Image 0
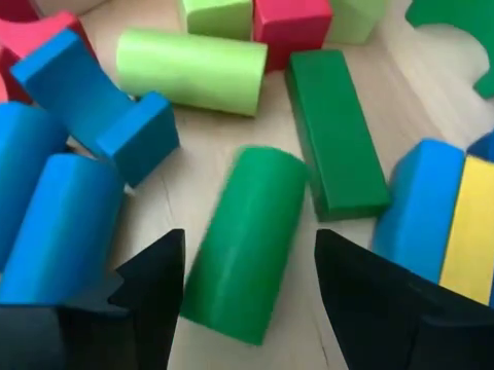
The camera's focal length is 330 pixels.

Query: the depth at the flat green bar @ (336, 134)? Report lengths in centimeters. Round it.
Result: 13
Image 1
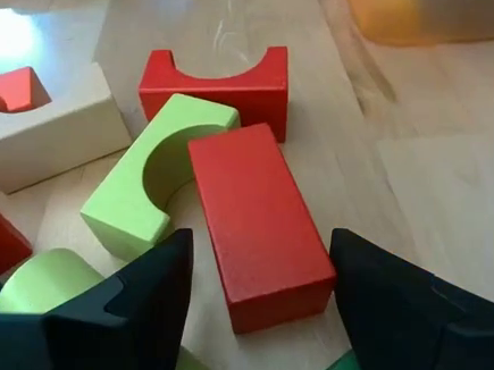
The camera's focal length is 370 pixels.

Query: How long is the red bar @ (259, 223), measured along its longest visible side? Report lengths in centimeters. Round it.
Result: 6
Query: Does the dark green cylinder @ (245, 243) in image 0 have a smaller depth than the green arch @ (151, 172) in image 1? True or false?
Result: true
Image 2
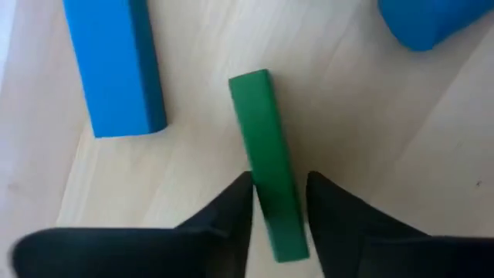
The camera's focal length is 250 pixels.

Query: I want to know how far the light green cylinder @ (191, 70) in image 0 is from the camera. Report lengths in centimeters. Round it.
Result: 13
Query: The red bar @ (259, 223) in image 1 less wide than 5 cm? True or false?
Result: true
